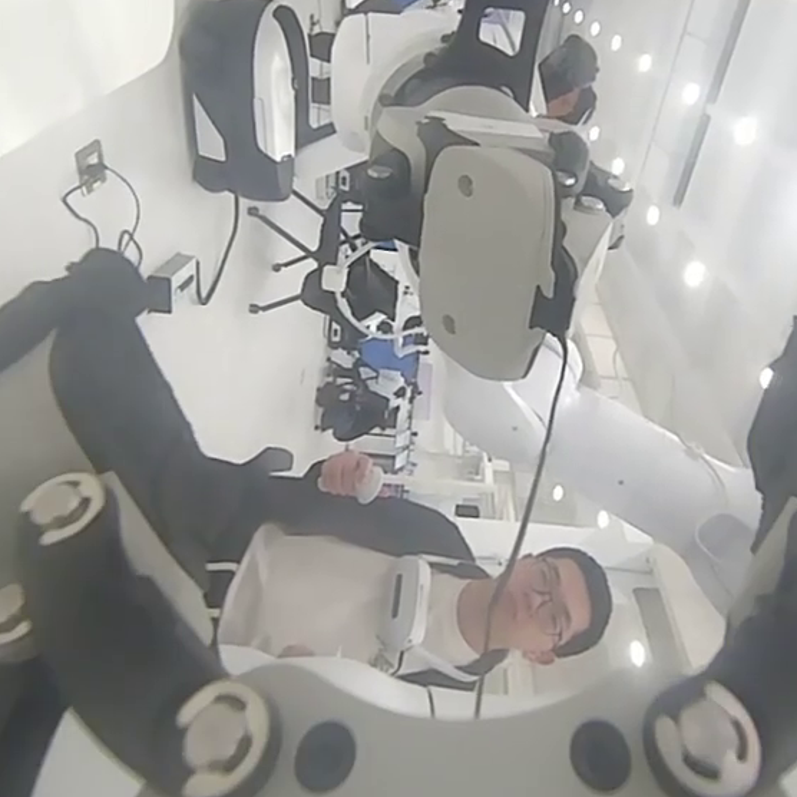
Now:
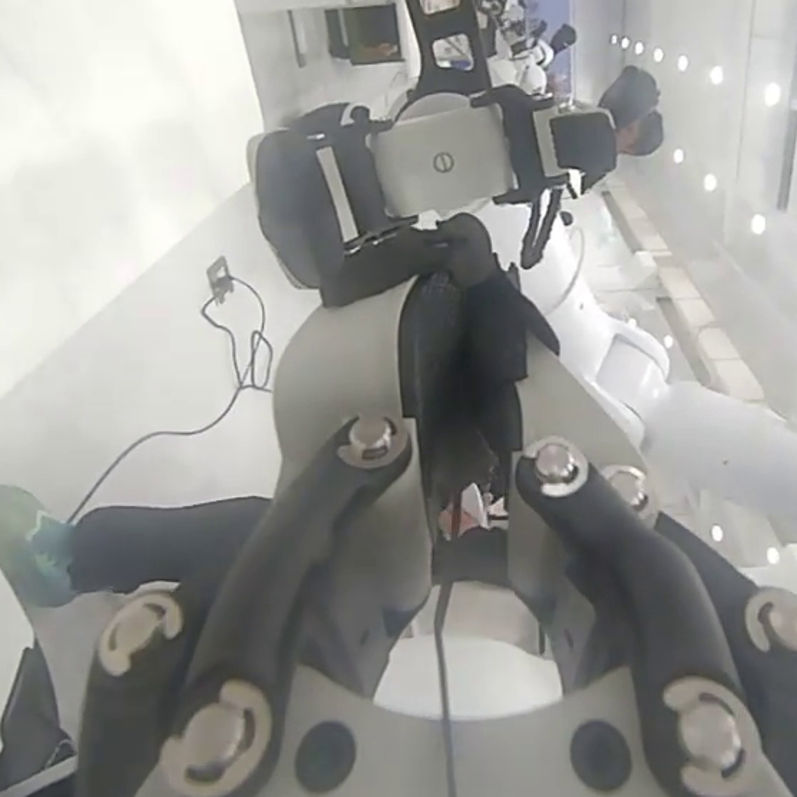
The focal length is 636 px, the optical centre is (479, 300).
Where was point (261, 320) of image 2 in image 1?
[134, 219]
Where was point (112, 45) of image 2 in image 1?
out of view
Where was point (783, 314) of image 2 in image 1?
[658, 305]
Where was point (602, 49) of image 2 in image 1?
hidden
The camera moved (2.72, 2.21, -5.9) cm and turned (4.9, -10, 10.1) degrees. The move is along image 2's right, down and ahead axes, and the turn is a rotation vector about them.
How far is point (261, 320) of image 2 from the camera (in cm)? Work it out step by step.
Same point in image 1: (134, 219)
Lens distortion: small
With the camera's turn undone = (134, 219) rotated by (-4.9, 10, -10.1) degrees = (264, 325)
Parallax in y = 325 - 320 = 5 px, too small to triangulate
Estimated depth ≈ 211.5 cm
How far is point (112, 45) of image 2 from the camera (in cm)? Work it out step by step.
Same point in image 1: out of view, so can't triangulate
Estimated depth ≈ 40.3 cm
